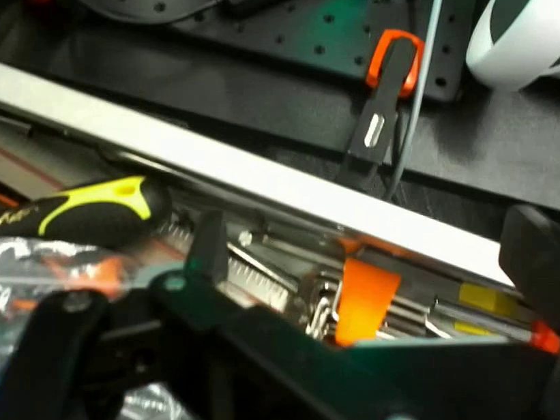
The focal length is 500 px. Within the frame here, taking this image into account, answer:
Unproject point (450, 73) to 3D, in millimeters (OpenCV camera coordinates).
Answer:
(109, -87, 317)

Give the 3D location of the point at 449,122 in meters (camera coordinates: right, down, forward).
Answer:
(0.110, -0.057, 0.323)

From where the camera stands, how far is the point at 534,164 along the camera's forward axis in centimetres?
31.1

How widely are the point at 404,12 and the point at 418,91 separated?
0.069 metres

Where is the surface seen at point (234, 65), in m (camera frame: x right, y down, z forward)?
(-0.030, -0.096, 0.336)

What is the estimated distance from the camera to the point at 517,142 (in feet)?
1.041

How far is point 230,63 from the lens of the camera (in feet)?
1.105

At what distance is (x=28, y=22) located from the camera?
0.356 meters

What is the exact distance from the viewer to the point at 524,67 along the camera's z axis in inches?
10.32

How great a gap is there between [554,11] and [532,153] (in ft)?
0.337

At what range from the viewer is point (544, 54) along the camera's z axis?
250 mm

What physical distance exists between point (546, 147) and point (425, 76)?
0.300ft

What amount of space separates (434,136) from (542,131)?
0.071m

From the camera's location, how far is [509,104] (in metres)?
0.328

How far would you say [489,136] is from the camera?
31.9cm

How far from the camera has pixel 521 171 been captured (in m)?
0.309

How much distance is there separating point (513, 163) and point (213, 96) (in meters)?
0.195
